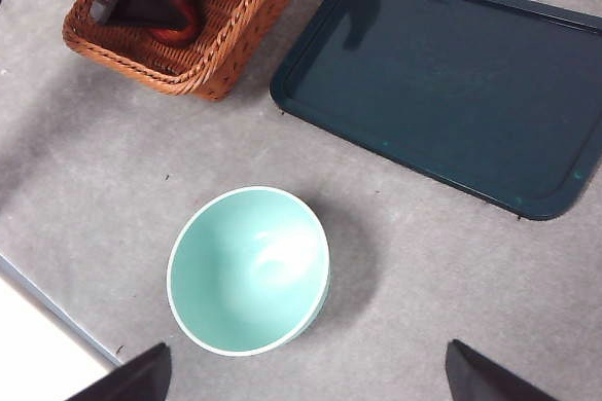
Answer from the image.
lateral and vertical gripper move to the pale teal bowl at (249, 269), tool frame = 4.8cm left and 8.2cm down
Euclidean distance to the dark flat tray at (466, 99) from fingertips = 30.3cm
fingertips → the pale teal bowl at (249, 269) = 25.6cm
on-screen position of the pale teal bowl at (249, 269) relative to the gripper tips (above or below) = above
